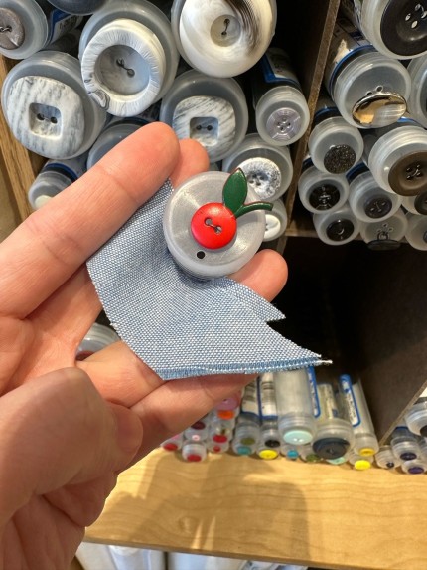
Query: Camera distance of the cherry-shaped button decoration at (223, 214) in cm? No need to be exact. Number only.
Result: 27
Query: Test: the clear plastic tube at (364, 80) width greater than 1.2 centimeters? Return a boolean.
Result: true
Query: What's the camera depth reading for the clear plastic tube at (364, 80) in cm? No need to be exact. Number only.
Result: 27
